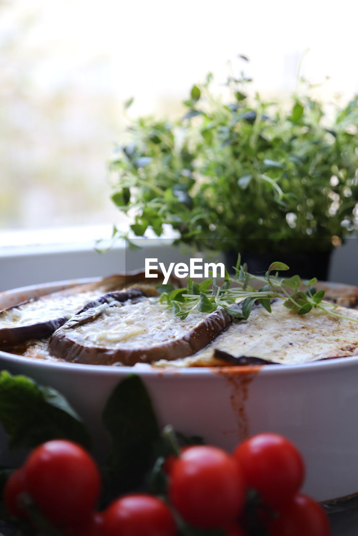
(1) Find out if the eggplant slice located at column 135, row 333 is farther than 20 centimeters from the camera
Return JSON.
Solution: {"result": true}
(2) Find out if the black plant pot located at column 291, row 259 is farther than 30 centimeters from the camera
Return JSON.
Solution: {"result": true}
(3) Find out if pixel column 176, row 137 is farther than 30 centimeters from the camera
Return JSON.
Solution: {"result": true}
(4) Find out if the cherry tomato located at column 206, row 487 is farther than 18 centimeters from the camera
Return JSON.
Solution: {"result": true}
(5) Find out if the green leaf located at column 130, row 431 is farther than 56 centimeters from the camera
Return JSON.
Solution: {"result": false}
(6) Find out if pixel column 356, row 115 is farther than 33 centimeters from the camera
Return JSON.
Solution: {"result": true}
